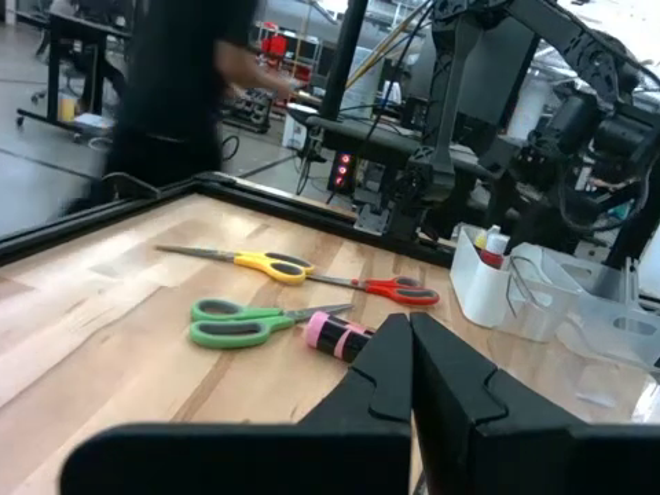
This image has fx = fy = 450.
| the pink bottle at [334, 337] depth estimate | 40.4 cm |
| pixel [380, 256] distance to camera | 70.4 cm |
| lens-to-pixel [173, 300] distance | 44.9 cm |
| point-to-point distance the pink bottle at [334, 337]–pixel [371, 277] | 22.3 cm |
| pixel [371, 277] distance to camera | 61.7 cm |
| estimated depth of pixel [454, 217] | 104.3 cm |
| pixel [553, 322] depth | 52.7 cm |
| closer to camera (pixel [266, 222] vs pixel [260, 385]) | pixel [260, 385] |
